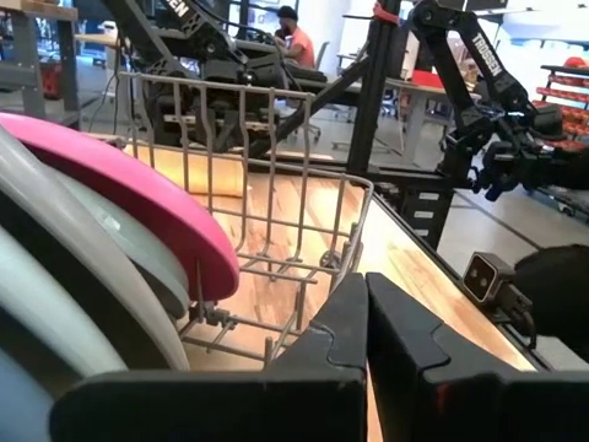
Tell which is farther away: the spot at (261, 59) or the spot at (129, 192).
the spot at (261, 59)
camera to the spot at (466, 201) distance pls
380.7 centimeters
Camera-to-spot at (199, 32) range?
64.7 centimeters
Of the spot at (5, 100) and the spot at (406, 325), which has the smaller depth?
the spot at (406, 325)
